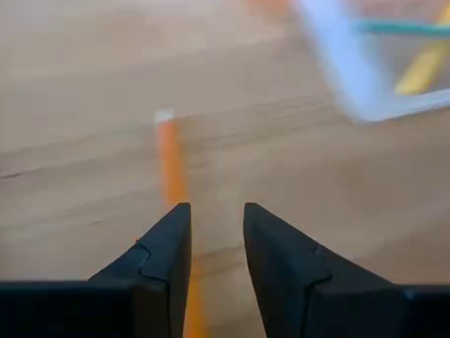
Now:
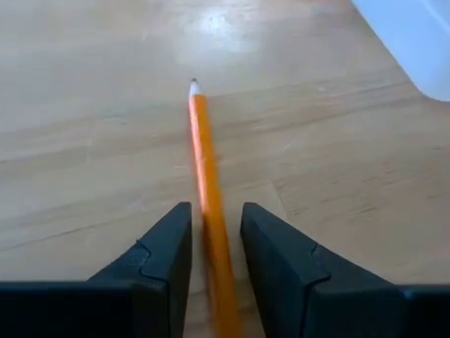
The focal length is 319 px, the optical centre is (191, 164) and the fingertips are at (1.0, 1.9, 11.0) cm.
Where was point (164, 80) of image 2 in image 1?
[158, 99]
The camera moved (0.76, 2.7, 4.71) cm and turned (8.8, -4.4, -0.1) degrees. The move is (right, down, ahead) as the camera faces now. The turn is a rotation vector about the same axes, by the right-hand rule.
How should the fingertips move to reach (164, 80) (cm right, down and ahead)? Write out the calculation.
In image 1: (158, 99)
Lens distortion: small
Corrected for the turn = (158, 99) rotated by (-8.8, 4.4, 0.1) degrees = (183, 149)
Parallax in y = 149 - 80 = 69 px
Pixels from centre = 149 - 164 = -15 px
Depth = (focal length * move down - pixels from centre * move ahead) / parallax = (319 * 2.7 - (-15) * 4.71) / 69 = (861.3 - (-70.65)) / 69 = 931.95 / 69 = 13.5 cm
Right of the camera = (x - centre x) * depth / focal length = (164 - 191) * 13.5 / 319 = -1.1 cm
Down from the camera = (y - centre y) * depth / focal length = (80 - 164) * 13.5 / 319 = -3.6 cm
From the fingertips = (right, down, depth) - fingertips = (-1.1, -3.6, 13.5) - (1.0, 1.9, 11.0) = (-2.1, -5.5, 2.5) cm
If I closed now, would that point be between the fingertips? no
